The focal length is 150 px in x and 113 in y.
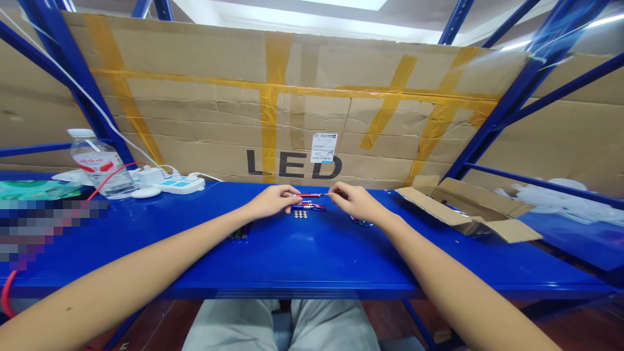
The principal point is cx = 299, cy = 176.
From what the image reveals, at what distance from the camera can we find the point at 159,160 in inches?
20.54

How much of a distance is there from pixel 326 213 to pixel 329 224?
0.152 ft

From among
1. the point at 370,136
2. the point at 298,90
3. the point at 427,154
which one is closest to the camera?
the point at 298,90

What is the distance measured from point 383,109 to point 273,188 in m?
0.422

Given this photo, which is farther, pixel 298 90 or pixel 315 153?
pixel 315 153

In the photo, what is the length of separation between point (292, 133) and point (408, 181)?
49.7 cm

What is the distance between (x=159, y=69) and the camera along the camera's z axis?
379mm

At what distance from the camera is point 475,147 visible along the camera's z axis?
1.650ft

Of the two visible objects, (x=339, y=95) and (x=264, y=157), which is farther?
(x=264, y=157)

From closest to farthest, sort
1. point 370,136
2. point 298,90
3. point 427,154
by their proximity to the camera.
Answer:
1. point 298,90
2. point 370,136
3. point 427,154

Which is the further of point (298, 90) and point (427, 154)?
point (427, 154)

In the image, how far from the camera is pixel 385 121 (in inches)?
17.73

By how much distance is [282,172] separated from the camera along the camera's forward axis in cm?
56.1

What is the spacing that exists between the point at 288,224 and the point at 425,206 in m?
0.373

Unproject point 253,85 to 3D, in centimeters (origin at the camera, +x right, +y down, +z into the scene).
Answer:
(-12.0, -31.7, 40.5)

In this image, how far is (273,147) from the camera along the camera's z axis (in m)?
0.507

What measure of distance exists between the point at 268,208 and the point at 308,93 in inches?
16.05

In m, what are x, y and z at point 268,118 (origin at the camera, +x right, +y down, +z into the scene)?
(-0.090, -0.222, 0.448)

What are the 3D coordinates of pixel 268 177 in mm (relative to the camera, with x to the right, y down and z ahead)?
(-115, 7, 571)

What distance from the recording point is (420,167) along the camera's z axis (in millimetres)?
562

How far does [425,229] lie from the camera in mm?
393

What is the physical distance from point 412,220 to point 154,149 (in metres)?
0.837

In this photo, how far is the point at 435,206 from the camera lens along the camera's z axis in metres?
0.410
